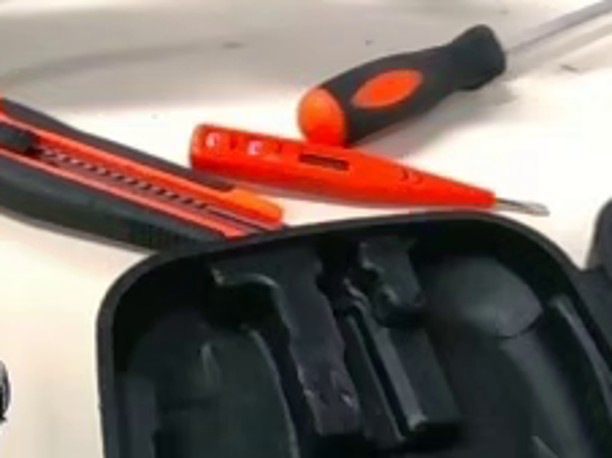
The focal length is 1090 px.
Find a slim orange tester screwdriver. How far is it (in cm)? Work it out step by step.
Pixel: (245, 155)
Opposite edges: (190, 147), (545, 211)
Size in the image = √((545 − 190)² + (211 − 147)²) = 361 px
Actual size ≈ 11.8 cm
Distance = focal length × actual size ÷ size in the image = 1090 × 11.8 ÷ 361 = 35.6 cm
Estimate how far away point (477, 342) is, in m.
0.305
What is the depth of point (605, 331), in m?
0.292
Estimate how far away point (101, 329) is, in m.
0.280
